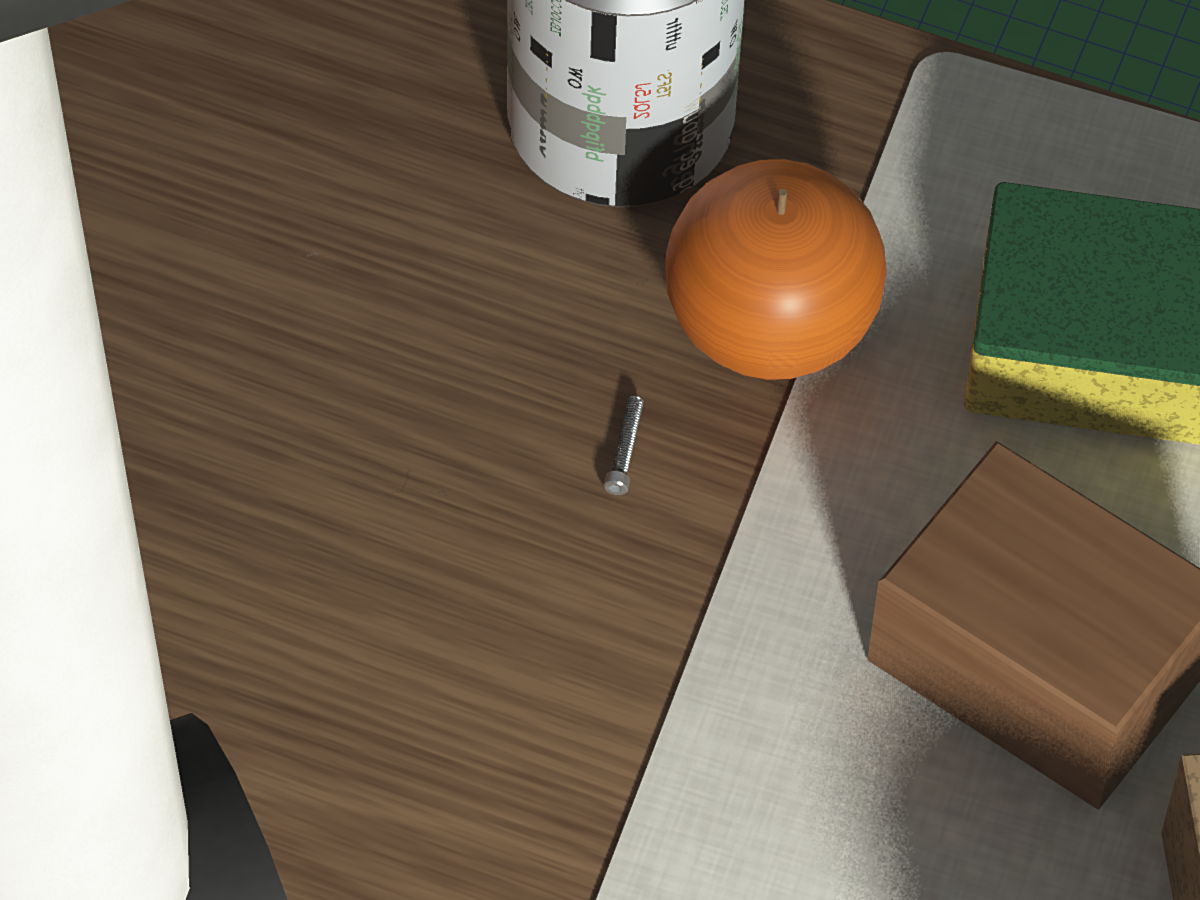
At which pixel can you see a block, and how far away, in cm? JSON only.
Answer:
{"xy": [1042, 624], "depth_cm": 141.1}

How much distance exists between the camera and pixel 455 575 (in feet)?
4.839

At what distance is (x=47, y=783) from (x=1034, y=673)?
419mm

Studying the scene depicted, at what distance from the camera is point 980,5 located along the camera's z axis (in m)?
2.754

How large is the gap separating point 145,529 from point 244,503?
0.104 feet

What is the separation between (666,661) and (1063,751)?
0.126 meters

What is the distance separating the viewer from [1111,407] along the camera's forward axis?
149.1 cm

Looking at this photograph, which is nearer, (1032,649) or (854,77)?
(1032,649)

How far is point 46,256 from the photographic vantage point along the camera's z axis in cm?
95.8

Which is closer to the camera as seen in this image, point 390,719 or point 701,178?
point 390,719

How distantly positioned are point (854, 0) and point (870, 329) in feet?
4.104

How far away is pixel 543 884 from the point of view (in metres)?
1.420

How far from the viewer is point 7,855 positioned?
1079 millimetres

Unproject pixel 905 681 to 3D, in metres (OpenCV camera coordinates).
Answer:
(0.092, 0.070, 1.453)

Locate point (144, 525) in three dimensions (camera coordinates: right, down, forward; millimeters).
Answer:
(-140, 23, 1482)

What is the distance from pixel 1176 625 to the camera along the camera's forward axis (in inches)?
55.57

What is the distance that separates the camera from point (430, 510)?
4.879ft
